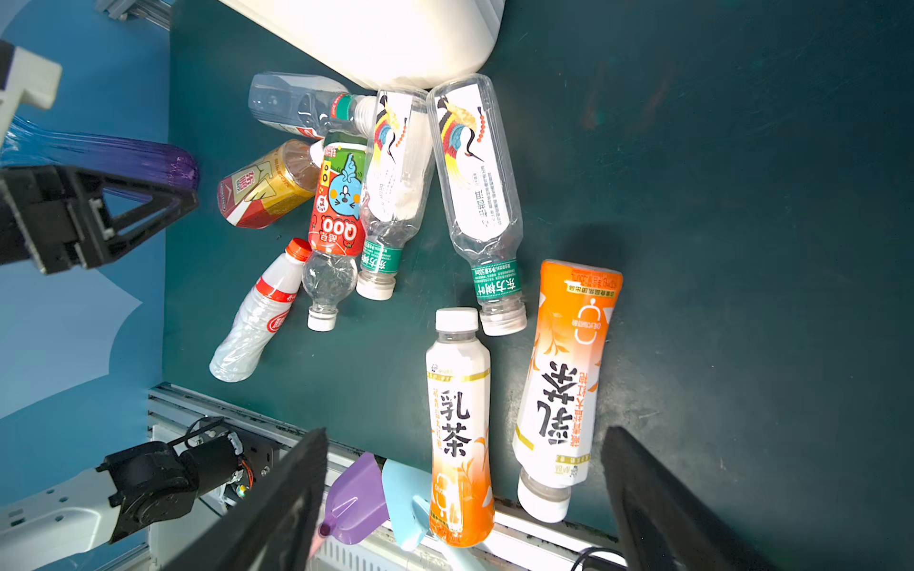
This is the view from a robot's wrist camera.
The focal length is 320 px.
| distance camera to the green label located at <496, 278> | 27.4 cm |
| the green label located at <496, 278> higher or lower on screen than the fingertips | Higher |
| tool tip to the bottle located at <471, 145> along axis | 20.7 cm |
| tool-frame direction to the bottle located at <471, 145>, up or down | Up |
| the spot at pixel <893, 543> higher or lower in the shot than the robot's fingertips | Lower |
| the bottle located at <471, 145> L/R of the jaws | Right |
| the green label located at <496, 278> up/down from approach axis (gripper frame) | Down by 4.6 cm |
